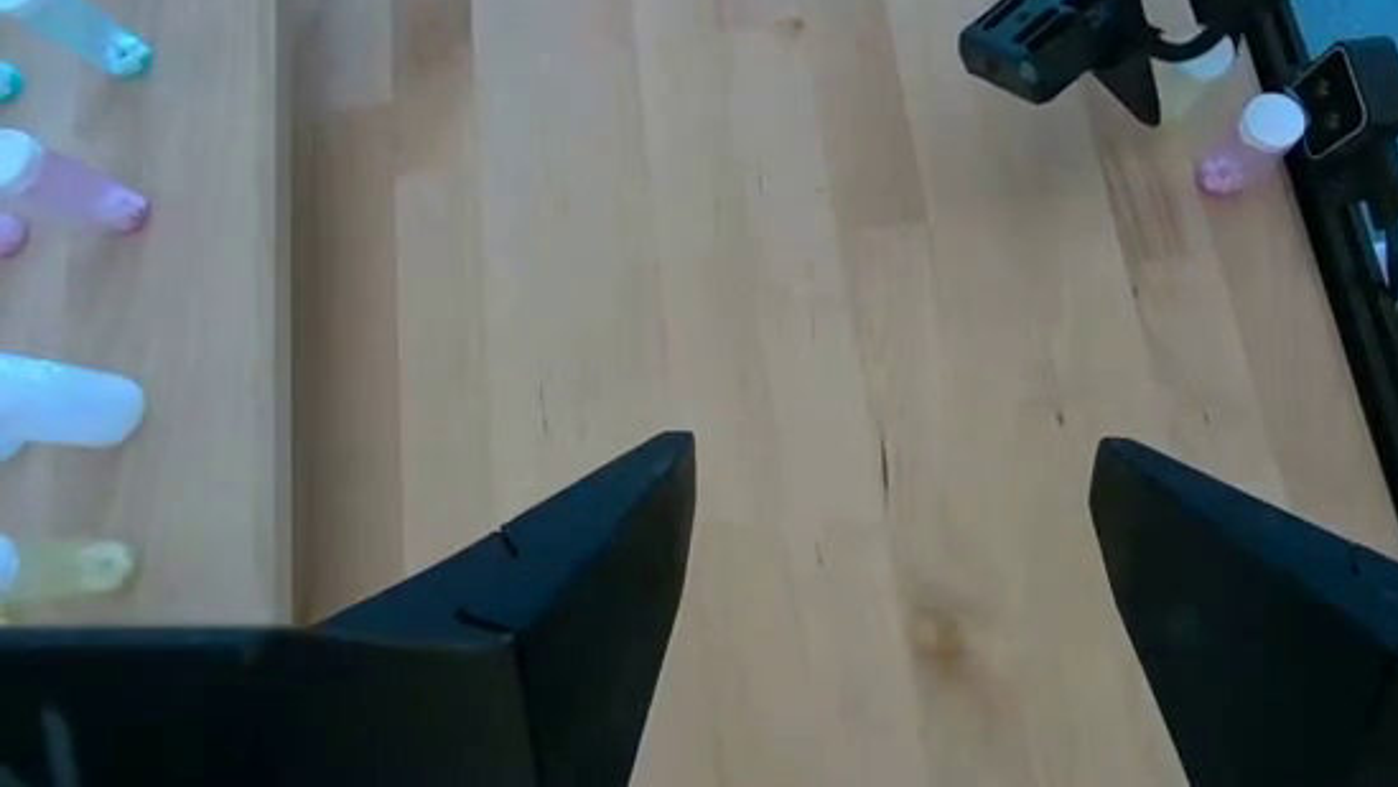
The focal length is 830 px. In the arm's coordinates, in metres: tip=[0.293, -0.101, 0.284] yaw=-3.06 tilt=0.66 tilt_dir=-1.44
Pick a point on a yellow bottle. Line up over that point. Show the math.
Yellow bottle: pixel (54, 569)
Going straight down, the gripper lands at: (871, 566)
Error right in the image ≈ -0.343 m
Error up in the image ≈ -0.003 m
Image right, in the arm's axes = (cos(yaw), sin(yaw)) = (cos(-3.06), sin(-3.06)) = (-0.997, -0.082)
Image up, in the arm's axes = (-sin(yaw), cos(yaw)) = (0.082, -0.997)
Move = error right * image right + error up * image up = -0.343 * (-0.997, -0.082) + (-0.003) * (0.082, -0.997) = (0.342, 0.031) m
New position = tip + move = (0.293, -0.101) + (0.342, 0.031) = (0.635, -0.070) m
Length of the move = sqrt(0.342^2 + 0.031^2) = 0.343 m
Lined up before the move (within 0.02 m)? 0.343 >= 0.02, so no
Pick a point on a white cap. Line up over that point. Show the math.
White cap: pixel (1277, 120)
Going straight down, the gripper lands at: (871, 566)
Error right in the image ≈ 0.186 m
Error up in the image ≈ 0.189 m
Image right, in the arm's axes = (cos(yaw), sin(yaw)) = (cos(-3.06), sin(-3.06)) = (-0.997, -0.082)
Image up, in the arm's axes = (-sin(yaw), cos(yaw)) = (0.082, -0.997)
Move = error right * image right + error up * image up = 0.186 * (-0.997, -0.082) + 0.189 * (0.082, -0.997) = (-0.170, -0.204) m
New position = tip + move = (0.293, -0.101) + (-0.170, -0.204) = (0.123, -0.305) m
Length of the move = sqrt((-0.170)^2 + (-0.204)^2) = 0.266 m
Lined up before the move (within 0.02 m)? 0.266 >= 0.02, so no
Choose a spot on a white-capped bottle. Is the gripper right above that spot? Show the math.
White-capped bottle: pixel (70, 406)
Going straight down, the gripper lands at: (871, 566)
Error right in the image ≈ -0.341 m
Error up in the image ≈ 0.063 m
Image right, in the arm's axes = (cos(yaw), sin(yaw)) = (cos(-3.06), sin(-3.06)) = (-0.997, -0.082)
Image up, in the arm's axes = (-sin(yaw), cos(yaw)) = (0.082, -0.997)
Move = error right * image right + error up * image up = -0.341 * (-0.997, -0.082) + 0.063 * (0.082, -0.997) = (0.345, -0.035) m
New position = tip + move = (0.293, -0.101) + (0.345, -0.035) = (0.638, -0.136) m
Length of the move = sqrt(0.345^2 + (-0.035)^2) = 0.347 m
Lined up (within 0.02 m)? 0.347 >= 0.02, so no
